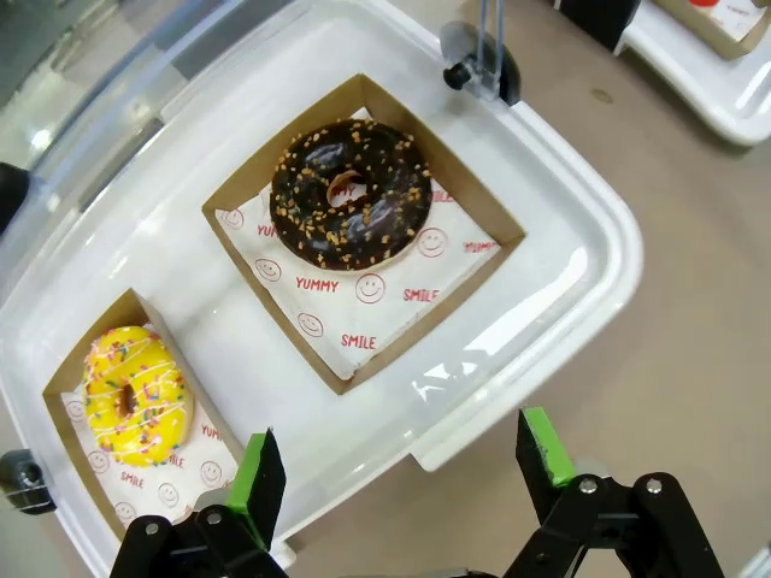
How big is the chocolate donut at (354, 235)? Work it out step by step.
Real size ~ 8.8 cm
Edge pixels: (271, 194), (430, 194)
Size in the image = 430 - 271 = 159 px
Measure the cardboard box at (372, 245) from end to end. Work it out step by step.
Real size ~ 14.6 cm
Edge pixels: (277, 135), (439, 323)
Size in the image = sqrt((439 - 277)**2 + (323 - 135)**2) = 248 px
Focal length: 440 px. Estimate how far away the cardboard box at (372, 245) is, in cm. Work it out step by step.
Distance = focal length * real size / size in the image = 440 * 14.6 / 248 = 25.9 cm
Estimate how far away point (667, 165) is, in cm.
24.0
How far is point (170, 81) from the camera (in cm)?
26.4
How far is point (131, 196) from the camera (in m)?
0.291
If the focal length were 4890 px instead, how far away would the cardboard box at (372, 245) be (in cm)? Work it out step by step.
Distance = focal length * real size / size in the image = 4890 * 14.6 / 248 = 287.9 cm
